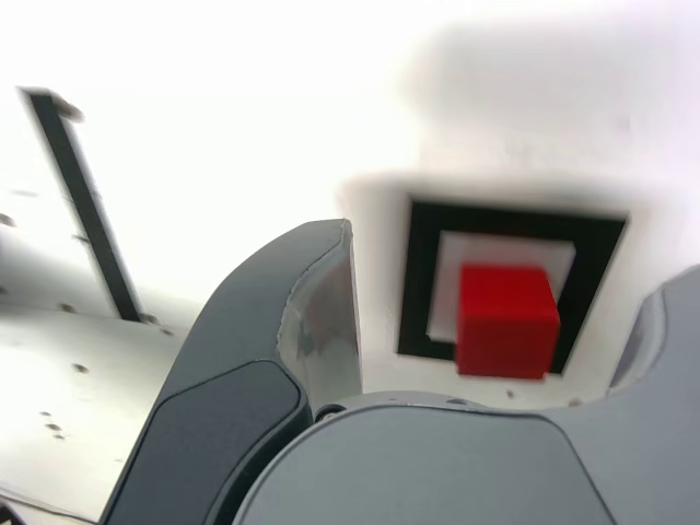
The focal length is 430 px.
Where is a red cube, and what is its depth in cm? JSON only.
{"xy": [506, 311], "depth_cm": 18.6}
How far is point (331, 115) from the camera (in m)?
0.186
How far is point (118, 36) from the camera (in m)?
0.184
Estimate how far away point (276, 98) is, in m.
0.187
